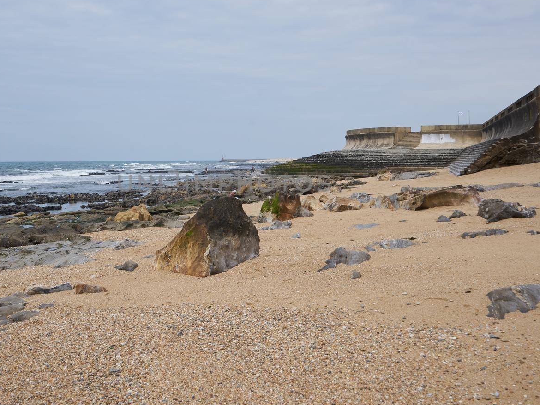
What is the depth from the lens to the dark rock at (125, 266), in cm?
551.6
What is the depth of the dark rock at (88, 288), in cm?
451.6
